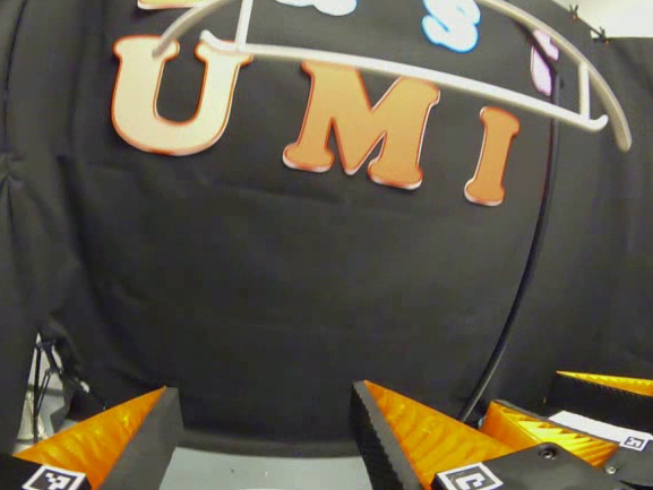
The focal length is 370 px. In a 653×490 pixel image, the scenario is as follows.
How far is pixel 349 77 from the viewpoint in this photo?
72.5 centimetres

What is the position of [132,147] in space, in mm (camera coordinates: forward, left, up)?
(689, 421, 245)

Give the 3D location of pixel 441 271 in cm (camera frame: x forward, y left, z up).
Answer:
(90.8, -30.2, -7.7)

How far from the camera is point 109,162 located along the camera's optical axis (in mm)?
686

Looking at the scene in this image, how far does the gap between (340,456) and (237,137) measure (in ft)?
4.001

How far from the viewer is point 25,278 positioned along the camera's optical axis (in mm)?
654

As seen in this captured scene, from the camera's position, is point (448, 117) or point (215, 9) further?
point (448, 117)

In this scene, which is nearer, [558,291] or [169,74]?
[169,74]

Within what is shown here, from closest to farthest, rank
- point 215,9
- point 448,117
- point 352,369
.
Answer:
point 215,9
point 448,117
point 352,369

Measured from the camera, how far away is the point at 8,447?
1.681ft

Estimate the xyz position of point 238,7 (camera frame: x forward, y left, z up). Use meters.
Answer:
(0.628, 0.171, 0.604)

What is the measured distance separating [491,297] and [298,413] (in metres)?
0.700

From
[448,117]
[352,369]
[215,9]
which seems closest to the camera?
[215,9]

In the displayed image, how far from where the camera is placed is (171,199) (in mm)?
740

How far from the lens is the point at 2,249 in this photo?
1.890ft

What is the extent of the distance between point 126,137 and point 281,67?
0.387m

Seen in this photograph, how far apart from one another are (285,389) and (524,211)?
878 mm

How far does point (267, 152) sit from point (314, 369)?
0.671m

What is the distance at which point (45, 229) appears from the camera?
2.251 feet

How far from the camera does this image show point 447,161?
834 millimetres

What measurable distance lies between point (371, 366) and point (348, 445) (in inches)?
16.93

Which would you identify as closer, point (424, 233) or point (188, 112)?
point (188, 112)

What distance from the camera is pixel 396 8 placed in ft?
2.289
